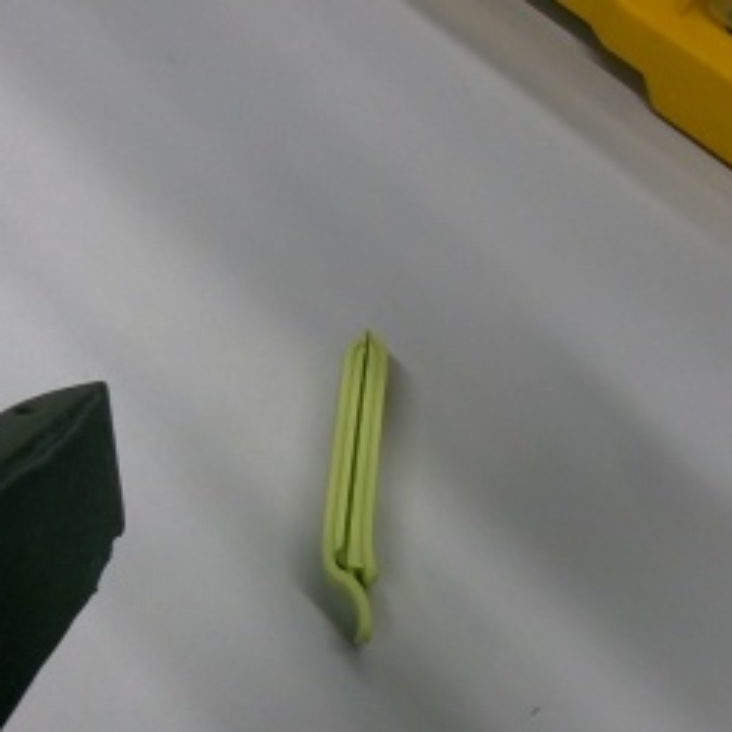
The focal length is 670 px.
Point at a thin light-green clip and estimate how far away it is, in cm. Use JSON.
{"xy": [358, 419], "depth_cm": 14.9}
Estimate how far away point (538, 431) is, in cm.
16.4
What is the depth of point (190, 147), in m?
0.19
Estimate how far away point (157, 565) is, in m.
0.14
